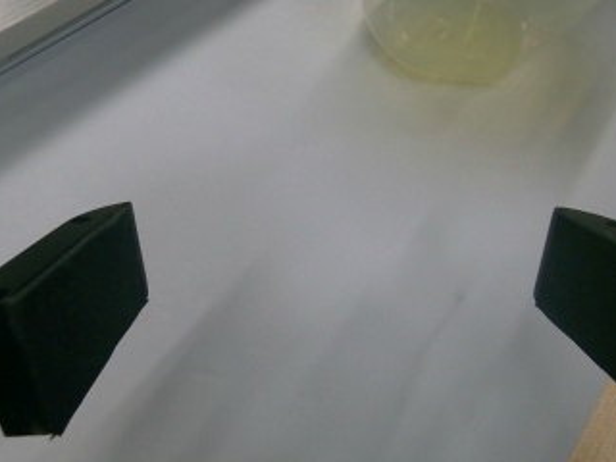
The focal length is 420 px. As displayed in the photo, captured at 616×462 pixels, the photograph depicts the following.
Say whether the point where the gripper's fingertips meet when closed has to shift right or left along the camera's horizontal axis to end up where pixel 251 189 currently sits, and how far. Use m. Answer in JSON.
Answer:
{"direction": "left", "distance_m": 0.031}

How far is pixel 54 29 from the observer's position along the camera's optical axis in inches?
6.98

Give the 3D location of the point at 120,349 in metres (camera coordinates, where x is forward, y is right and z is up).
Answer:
(0.121, -0.054, -0.034)

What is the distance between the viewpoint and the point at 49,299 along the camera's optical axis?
63 mm

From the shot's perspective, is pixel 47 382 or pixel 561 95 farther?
pixel 561 95

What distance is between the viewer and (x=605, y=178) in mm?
151

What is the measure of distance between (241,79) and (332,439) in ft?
0.453

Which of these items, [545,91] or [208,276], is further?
[545,91]

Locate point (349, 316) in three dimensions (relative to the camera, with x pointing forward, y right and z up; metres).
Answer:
(0.126, 0.012, -0.026)

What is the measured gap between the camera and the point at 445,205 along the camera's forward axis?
145 mm

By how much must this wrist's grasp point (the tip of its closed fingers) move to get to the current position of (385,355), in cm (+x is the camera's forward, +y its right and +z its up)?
(0.9, 1.2, -3.4)

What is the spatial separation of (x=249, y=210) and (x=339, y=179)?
3.4 centimetres

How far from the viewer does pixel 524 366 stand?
119 millimetres

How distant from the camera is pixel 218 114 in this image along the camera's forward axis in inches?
6.45

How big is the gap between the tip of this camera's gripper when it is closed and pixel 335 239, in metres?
0.027

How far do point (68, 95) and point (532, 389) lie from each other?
0.195 m

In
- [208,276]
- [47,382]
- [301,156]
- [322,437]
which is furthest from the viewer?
[301,156]

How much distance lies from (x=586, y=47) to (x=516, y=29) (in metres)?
0.031

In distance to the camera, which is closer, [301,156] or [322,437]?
[322,437]

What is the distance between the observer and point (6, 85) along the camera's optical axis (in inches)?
6.69

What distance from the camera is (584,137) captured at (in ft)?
0.526

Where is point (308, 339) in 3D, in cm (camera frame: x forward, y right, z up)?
(12.2, 0.0, -3.2)

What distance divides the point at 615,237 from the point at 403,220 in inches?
2.99

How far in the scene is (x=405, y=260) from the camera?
134 millimetres

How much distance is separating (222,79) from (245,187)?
55 mm

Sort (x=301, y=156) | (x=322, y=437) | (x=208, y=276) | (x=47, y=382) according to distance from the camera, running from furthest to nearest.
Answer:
(x=301, y=156)
(x=208, y=276)
(x=322, y=437)
(x=47, y=382)

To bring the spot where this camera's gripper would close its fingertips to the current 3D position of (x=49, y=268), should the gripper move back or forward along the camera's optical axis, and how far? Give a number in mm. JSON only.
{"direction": "back", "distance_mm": 47}
